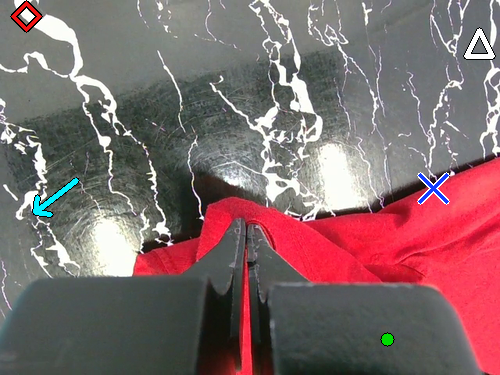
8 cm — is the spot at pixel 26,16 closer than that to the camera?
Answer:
no
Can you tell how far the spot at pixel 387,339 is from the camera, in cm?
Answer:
3.1 cm
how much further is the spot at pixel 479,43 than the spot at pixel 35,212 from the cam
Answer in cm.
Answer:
7.6 cm
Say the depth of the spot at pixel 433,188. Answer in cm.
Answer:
25.7 cm
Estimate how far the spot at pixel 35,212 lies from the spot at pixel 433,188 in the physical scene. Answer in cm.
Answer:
29.9 cm
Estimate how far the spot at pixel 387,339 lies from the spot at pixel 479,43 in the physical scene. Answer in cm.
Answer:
33.4 cm
